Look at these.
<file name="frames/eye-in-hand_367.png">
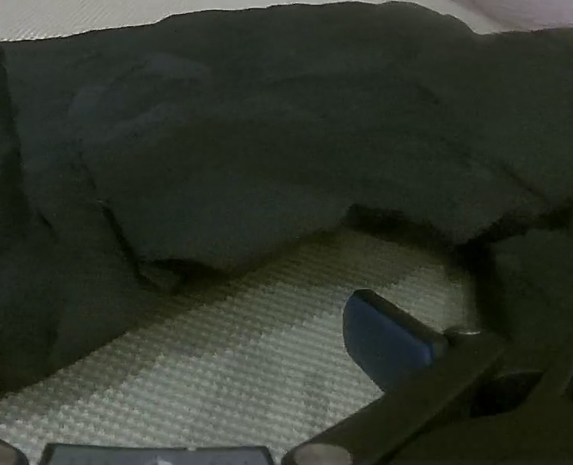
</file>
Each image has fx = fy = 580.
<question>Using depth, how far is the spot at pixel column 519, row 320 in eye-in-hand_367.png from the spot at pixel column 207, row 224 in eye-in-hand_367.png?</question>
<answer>~12.1 cm</answer>
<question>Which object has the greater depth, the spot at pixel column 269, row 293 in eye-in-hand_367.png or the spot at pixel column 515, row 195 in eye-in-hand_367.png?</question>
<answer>the spot at pixel column 515, row 195 in eye-in-hand_367.png</answer>
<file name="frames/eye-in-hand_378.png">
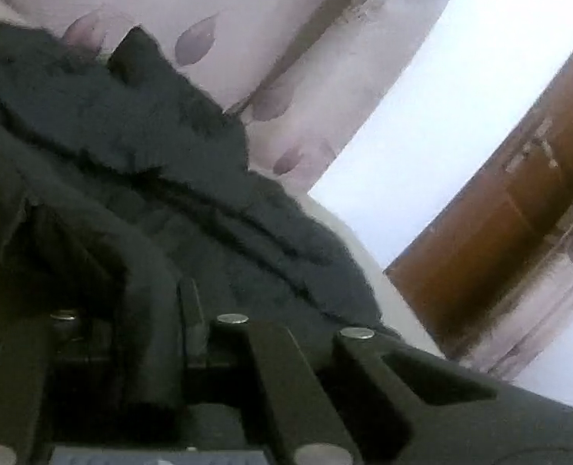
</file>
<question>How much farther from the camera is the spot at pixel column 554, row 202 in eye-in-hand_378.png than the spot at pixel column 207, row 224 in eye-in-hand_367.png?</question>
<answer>136.1 cm</answer>
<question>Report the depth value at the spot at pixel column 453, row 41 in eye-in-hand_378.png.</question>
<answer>~99.9 cm</answer>
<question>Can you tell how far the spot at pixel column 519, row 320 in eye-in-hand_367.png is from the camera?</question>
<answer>~20.0 cm</answer>
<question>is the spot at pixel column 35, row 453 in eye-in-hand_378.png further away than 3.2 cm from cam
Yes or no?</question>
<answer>yes</answer>
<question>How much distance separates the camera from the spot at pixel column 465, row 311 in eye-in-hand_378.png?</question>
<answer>~169.2 cm</answer>
